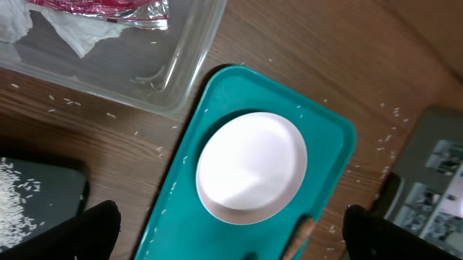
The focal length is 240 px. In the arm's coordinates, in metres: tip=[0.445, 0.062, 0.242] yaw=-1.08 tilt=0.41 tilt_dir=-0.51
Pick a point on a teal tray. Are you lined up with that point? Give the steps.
Teal tray: at (185, 235)
Going straight down, the gripper lands at: (169, 114)
Offset right in the picture ~ 0.013 m
Offset up in the picture ~ -0.198 m
Picture right, in the arm's axes = (cos(yaw), sin(yaw)) = (cos(-1.08), sin(-1.08)) = (0.471, -0.882)
Picture up, in the arm's axes = (-sin(yaw), cos(yaw)) = (0.882, 0.471)
Move = offset right * picture right + offset up * picture up = 0.013 * (0.471, -0.882) + (-0.198) * (0.882, 0.471) = (-0.169, -0.105) m
New position = tip + move = (0.445, 0.062) + (-0.169, -0.105) = (0.276, -0.043) m
Distance to move = sqrt((-0.169)**2 + (-0.105)**2) = 0.199 m
Lined up (within 0.02 m)? 0.199 >= 0.02, so no
